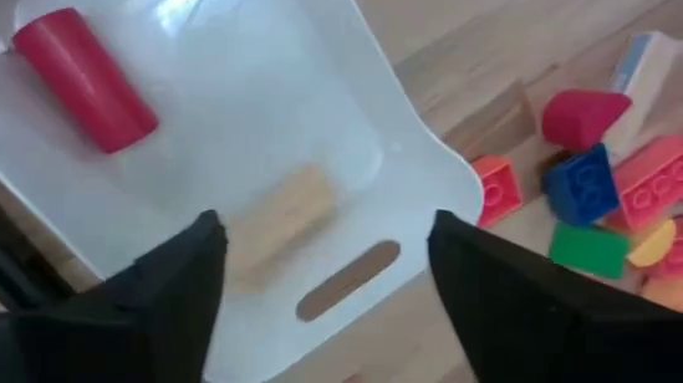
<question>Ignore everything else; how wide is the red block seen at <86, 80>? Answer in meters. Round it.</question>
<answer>Roughly 0.03 meters.</answer>
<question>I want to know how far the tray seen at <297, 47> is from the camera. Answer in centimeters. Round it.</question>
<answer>Roughly 21 centimeters.</answer>
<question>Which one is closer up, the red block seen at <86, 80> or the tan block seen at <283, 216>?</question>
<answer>The red block.</answer>
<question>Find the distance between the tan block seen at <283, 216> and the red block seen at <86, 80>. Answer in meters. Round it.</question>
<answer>Roughly 0.12 meters.</answer>
